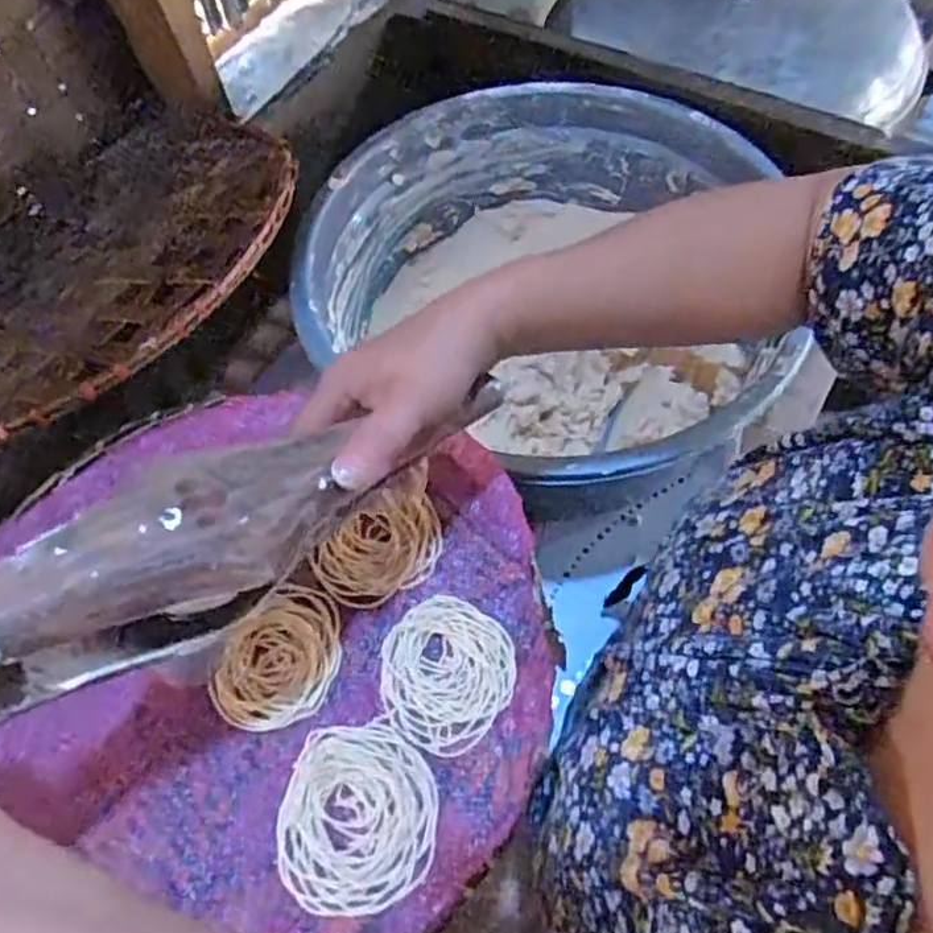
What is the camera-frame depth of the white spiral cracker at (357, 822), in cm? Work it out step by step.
Edge pixels: (356, 726), (356, 919)
Physical span parallel to the image plane ≈ 9.6 cm
Span in pixels = 919 - 726 = 193 px
Focal length ≈ 760 px
Depth = focal length * physical span / span in pixels = 760 * 9.6 / 193 = 37.8 cm
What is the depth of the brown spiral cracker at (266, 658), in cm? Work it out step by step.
Edge pixels: (290, 583), (290, 726)
Physical span parallel to the image plane ≈ 7.8 cm
Span in pixels = 726 - 583 = 143 px
Depth = focal length * physical span / span in pixels = 760 * 7.8 / 143 = 41.5 cm
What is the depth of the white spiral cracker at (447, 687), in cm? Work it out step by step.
Edge pixels: (447, 596), (447, 759)
Physical span parallel to the image plane ≈ 8.8 cm
Span in pixels = 759 - 596 = 163 px
Depth = focal length * physical span / span in pixels = 760 * 8.8 / 163 = 41.0 cm
